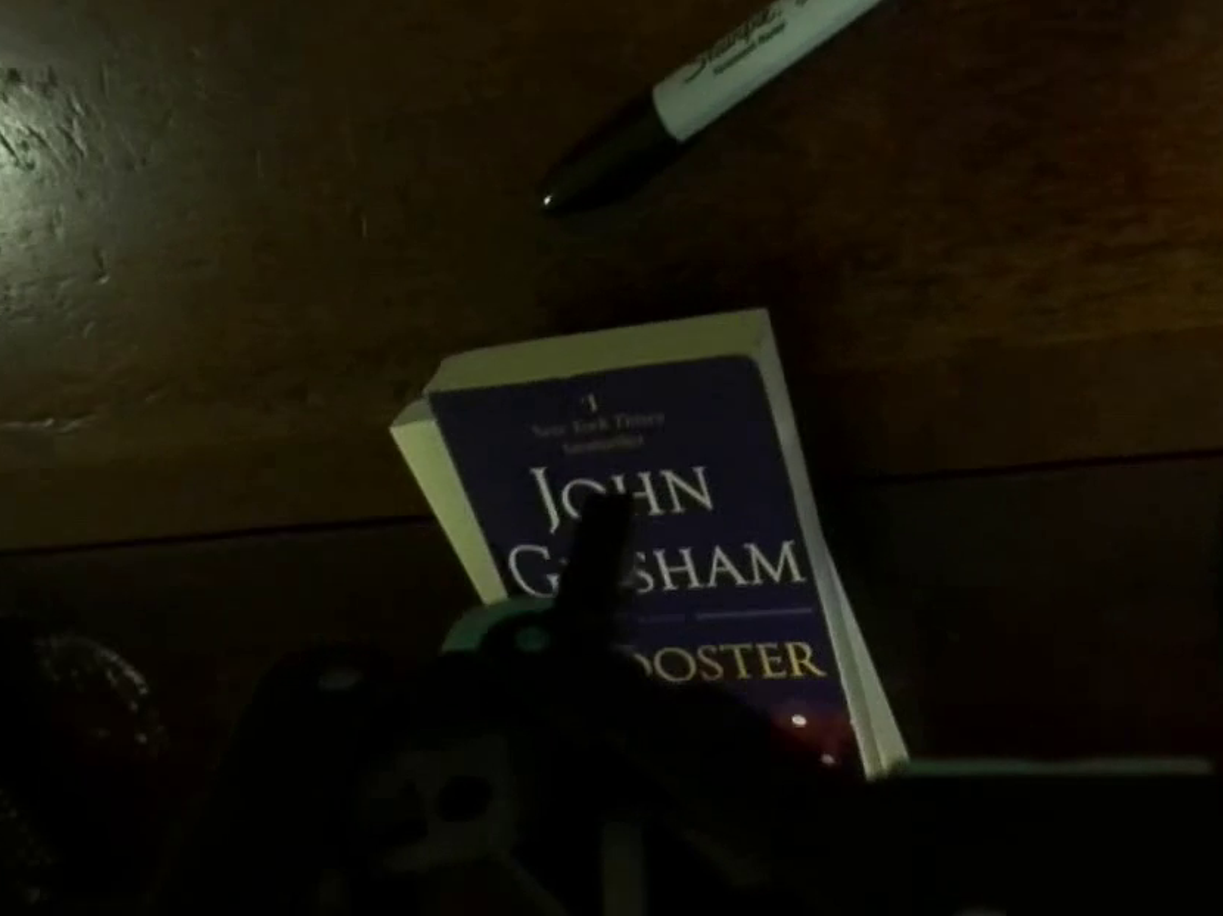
Looking at the picture, what's the actual width of the black cap seen at x=615, y=159?
21mm
Give me the range from the camera to the black cap seen at x=615, y=159.
324mm
